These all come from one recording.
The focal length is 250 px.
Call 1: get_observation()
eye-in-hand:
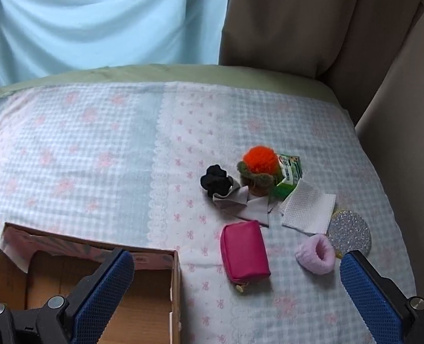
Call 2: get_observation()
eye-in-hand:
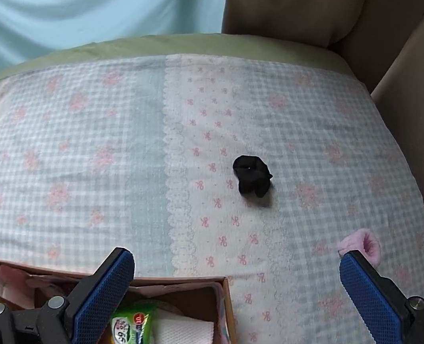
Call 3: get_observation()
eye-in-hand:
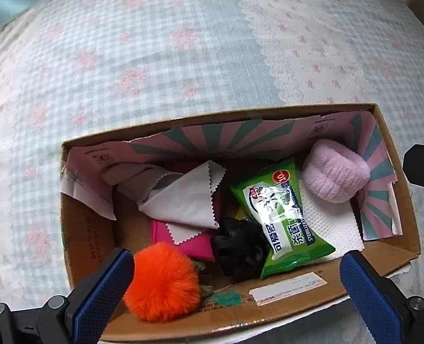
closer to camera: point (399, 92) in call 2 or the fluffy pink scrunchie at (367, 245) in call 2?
the fluffy pink scrunchie at (367, 245) in call 2
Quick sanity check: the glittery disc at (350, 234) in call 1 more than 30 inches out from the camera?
no
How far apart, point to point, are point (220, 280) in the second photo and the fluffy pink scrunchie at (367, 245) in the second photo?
around 9.9 inches
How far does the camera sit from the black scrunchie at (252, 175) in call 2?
around 14.3 inches
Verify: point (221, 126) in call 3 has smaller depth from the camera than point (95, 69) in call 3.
yes
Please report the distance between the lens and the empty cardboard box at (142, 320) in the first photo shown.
around 13.0 inches
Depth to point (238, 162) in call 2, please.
around 15.6 inches
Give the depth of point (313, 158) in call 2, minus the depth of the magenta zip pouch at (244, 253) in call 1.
2.5 inches
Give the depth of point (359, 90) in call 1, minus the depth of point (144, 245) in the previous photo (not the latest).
14.6 inches
